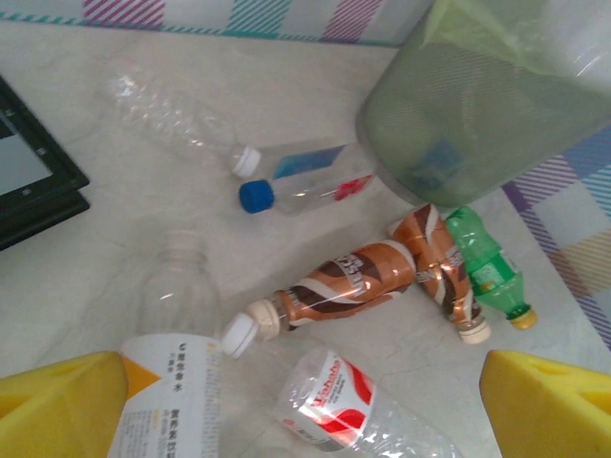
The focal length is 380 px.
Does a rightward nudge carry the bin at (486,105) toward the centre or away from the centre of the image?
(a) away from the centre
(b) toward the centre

(a) away from the centre

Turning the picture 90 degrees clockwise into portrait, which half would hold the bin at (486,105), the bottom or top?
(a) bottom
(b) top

(a) bottom

